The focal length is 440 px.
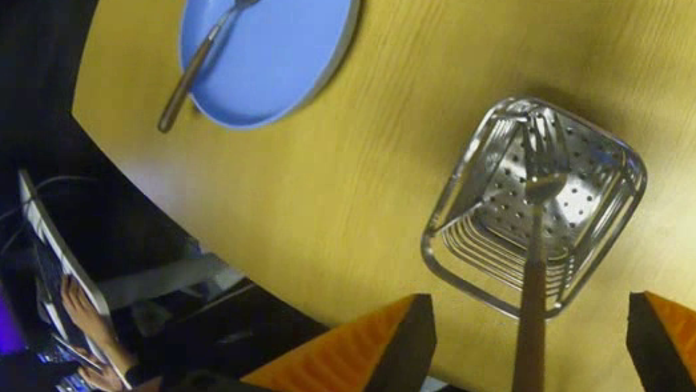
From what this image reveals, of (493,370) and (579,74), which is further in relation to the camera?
(493,370)

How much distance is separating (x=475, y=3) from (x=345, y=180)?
0.566 feet

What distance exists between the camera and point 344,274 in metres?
0.35

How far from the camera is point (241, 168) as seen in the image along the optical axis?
1.304ft

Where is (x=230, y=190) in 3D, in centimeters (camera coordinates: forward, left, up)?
(41.3, 11.5, 0.3)

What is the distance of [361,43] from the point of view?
30.4 cm

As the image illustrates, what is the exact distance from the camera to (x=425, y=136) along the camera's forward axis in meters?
0.29

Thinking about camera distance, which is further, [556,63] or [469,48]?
[469,48]

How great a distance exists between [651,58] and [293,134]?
0.27 meters

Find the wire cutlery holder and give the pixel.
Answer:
(578, 203)

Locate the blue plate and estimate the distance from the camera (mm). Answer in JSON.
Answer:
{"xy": [274, 15], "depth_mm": 343}

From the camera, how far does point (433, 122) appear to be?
28.2 centimetres

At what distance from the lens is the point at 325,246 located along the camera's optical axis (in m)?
0.36

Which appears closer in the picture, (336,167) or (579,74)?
(579,74)

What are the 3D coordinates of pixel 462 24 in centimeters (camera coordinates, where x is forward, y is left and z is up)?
(25.8, -6.9, 12.8)

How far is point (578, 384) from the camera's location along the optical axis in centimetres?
26.4

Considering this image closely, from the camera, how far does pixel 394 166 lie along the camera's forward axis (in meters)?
0.30

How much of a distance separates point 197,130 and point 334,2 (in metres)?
0.21

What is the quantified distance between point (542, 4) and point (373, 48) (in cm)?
12.5
